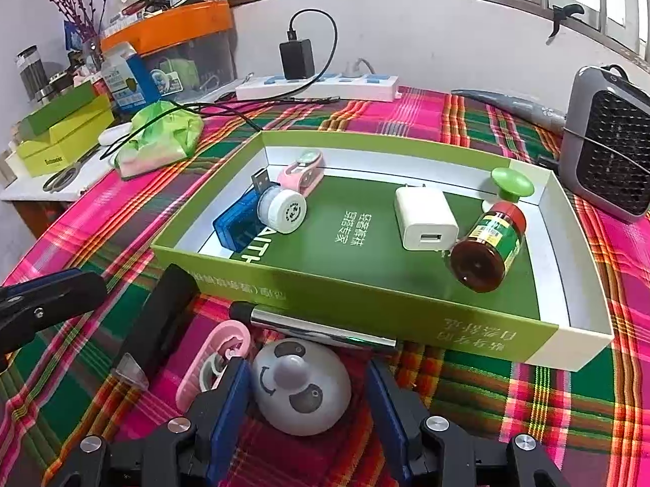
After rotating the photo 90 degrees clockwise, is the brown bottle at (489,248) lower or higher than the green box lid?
lower
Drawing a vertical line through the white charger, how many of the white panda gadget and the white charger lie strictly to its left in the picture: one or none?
one
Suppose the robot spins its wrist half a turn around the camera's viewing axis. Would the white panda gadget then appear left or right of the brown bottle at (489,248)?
right
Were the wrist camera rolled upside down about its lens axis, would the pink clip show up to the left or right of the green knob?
right
